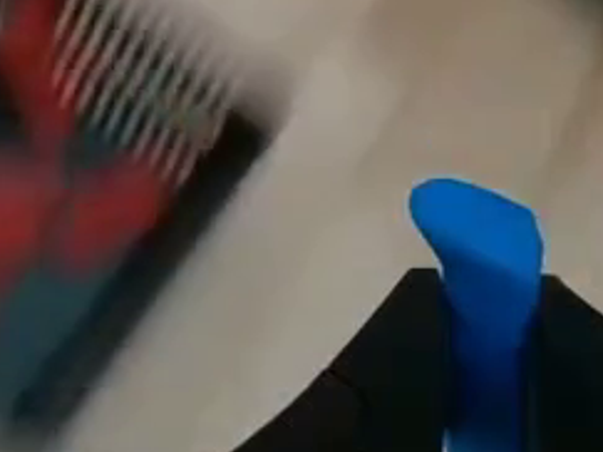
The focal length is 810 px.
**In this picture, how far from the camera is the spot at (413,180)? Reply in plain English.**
From where the picture was taken, the spot at (413,180) is about 0.402 meters away.

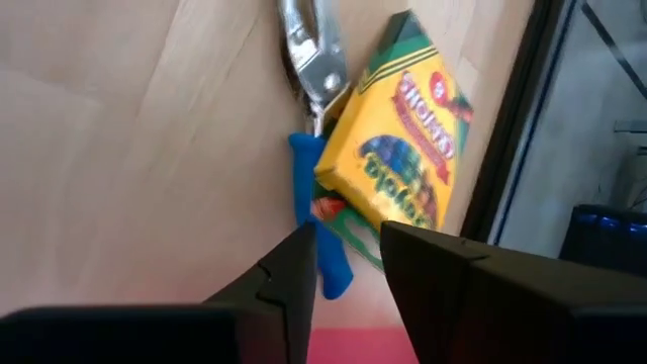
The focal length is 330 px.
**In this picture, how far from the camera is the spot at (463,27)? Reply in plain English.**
From where the picture was taken, the spot at (463,27) is about 0.189 meters away.

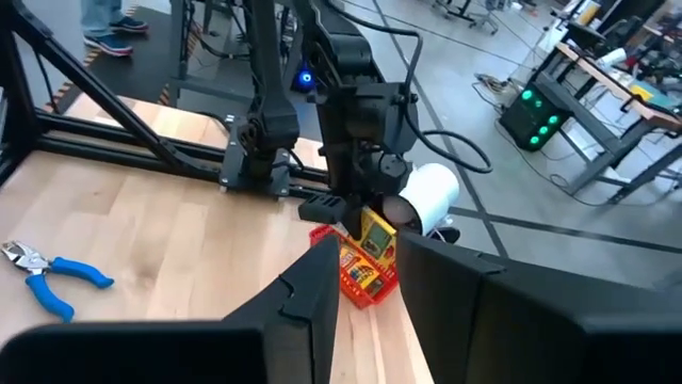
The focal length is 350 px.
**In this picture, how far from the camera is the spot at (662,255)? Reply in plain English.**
From where the picture was taken, the spot at (662,255) is about 2.821 meters away.

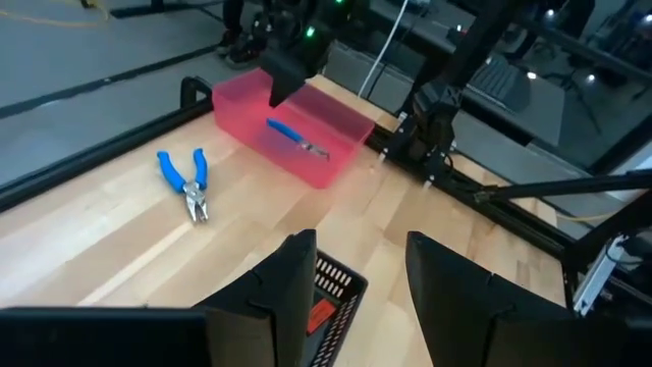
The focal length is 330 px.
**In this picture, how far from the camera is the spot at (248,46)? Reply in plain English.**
From where the picture was taken, the spot at (248,46) is about 2.754 meters away.

